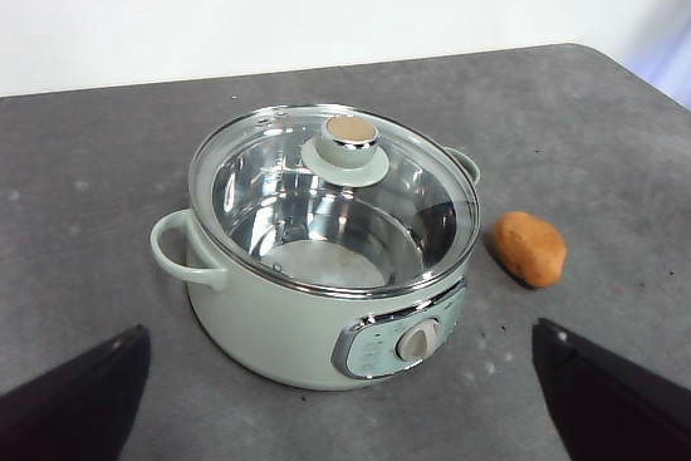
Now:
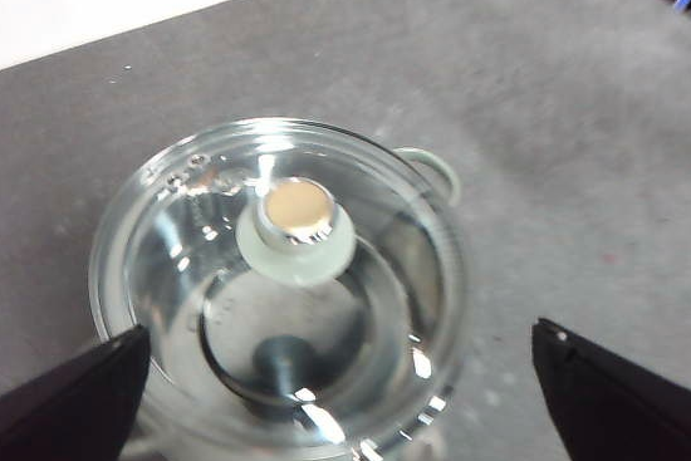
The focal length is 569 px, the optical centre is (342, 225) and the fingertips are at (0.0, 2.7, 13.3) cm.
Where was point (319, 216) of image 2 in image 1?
[364, 138]
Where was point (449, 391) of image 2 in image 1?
[445, 293]
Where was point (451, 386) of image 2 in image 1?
[450, 294]
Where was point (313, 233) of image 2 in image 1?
[357, 143]
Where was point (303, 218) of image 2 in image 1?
[353, 137]
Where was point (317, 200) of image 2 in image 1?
[365, 129]
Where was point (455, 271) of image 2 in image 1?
[467, 224]
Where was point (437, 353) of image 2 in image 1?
[442, 266]
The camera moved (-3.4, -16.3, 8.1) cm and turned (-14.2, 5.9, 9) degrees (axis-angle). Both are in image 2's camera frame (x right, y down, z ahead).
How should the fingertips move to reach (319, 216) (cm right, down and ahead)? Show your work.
Match in image 1: (364, 138)
Lens distortion: small
Corrected for the turn = (364, 138) rotated by (14.2, -5.9, -9) degrees = (278, -13)
Parallax in y = -13 - 216 = -229 px
Pixels from centre = -13 - 225 = -238 px
Depth = (focal length * move down - pixels from centre * move ahead) / parallax = (569 * (-16.3) - (-238) * 8.1) / (-229) = (-9274.7 - (-1927.8)) / (-229) = -7346.9 / (-229) = 32.1 cm
Right of the camera = (x - centre x) * depth / focal length = (319 - 342) * 32.1 / 569 = -1.3 cm
Down from the camera = (y - centre y) * depth / focal length = (216 - 225) * 32.1 / 569 = -0.5 cm
From the fingertips = (right, down, depth) - fingertips = (-1.3, -0.5, 32.1) - (0.0, 2.7, 13.3) = (-1.3, -3.2, 18.8) cm
If I closed now, would that point be between the fingertips? no
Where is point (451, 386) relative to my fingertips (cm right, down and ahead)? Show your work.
Match in image 1: (450, 294)
Lens distortion: small
Corrected for the turn = (450, 294) rotated by (14.2, -5.9, -9) degrees = (389, 140)
Parallax in y = 140 - 386 = -246 px
Pixels from centre = 140 - 225 = -85 px
Depth = (focal length * move down - pixels from centre * move ahead) / parallax = (569 * (-16.3) - (-85) * 8.1) / (-246) = (-9274.7 - (-688.5)) / (-246) = -8586.2 / (-246) = 34.9 cm
Right of the camera = (x - centre x) * depth / focal length = (451 - 342) * 34.9 / 569 = 6.7 cm
Down from the camera = (y - centre y) * depth / focal length = (386 - 225) * 34.9 / 569 = 9.9 cm
From the fingertips = (right, down, depth) - fingertips = (6.7, 9.9, 34.9) - (0.0, 2.7, 13.3) = (6.7, 7.2, 21.6) cm
If I closed now, would that point be between the fingertips? no
